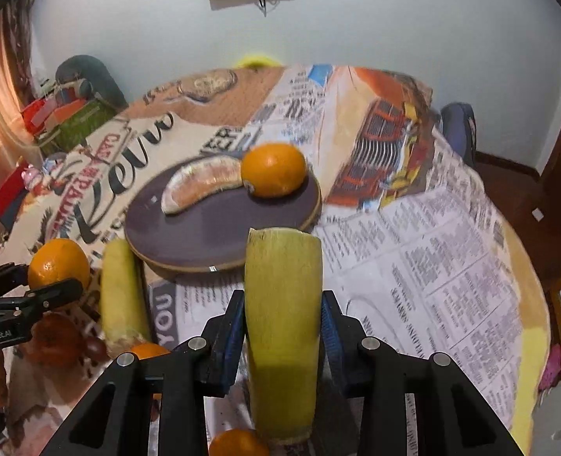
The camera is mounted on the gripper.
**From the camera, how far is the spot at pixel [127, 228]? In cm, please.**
19.2 cm

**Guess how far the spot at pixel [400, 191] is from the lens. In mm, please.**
223 mm

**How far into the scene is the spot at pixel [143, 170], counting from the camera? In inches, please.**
12.0 in

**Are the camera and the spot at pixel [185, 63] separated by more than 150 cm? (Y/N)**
N

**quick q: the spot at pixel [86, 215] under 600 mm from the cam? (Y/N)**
Y

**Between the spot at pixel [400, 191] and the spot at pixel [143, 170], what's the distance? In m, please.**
0.333 m

